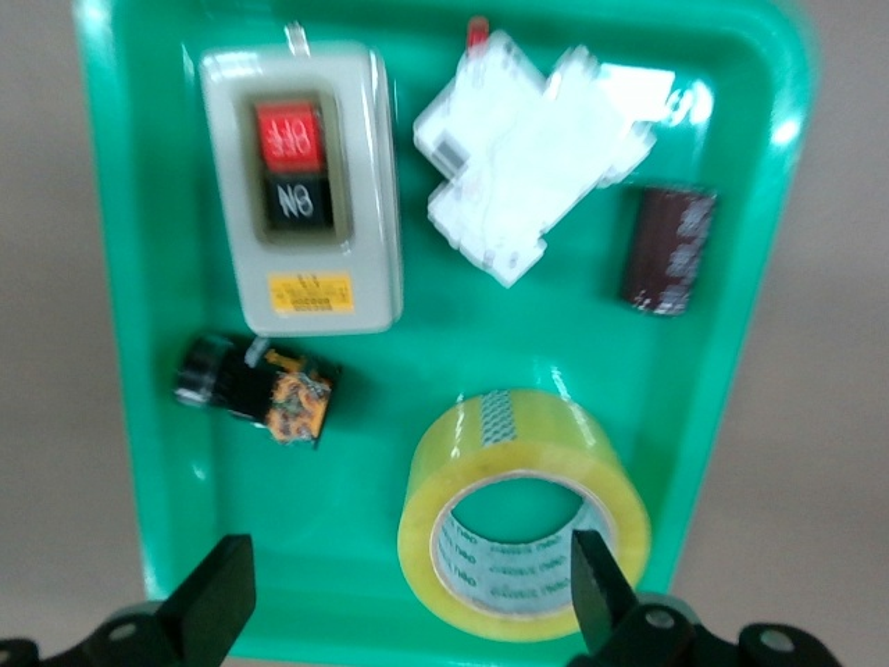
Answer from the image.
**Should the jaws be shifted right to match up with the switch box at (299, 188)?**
no

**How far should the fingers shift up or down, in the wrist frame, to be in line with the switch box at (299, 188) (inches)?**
4.4 up

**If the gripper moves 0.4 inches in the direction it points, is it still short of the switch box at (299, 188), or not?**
yes

